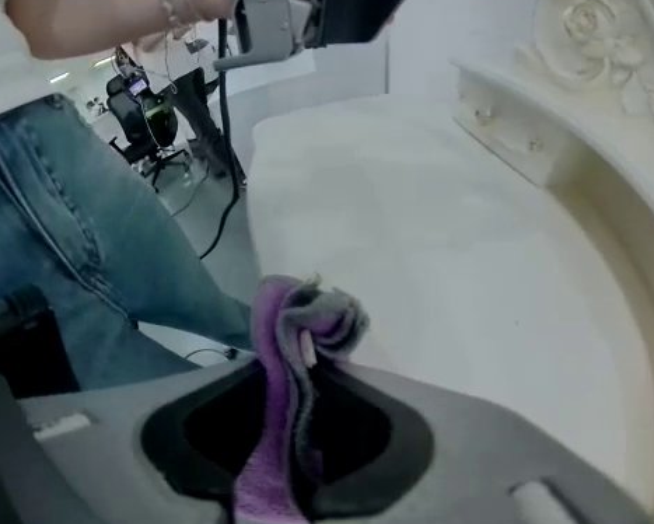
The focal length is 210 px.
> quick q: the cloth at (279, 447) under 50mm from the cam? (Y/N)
N
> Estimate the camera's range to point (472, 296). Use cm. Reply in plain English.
The distance from the camera to point (472, 296) is 14.0cm.
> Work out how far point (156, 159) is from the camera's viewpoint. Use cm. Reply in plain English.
The camera is separated from point (156, 159) by 165.5cm.
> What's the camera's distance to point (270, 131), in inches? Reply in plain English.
From the lens, point (270, 131) is about 11.6in away.
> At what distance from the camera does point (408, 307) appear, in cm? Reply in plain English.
Point (408, 307) lies at roughly 14.1cm from the camera.
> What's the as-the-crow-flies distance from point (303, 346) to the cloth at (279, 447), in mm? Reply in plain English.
The real-world distance between point (303, 346) and the cloth at (279, 447) is approximately 58mm.
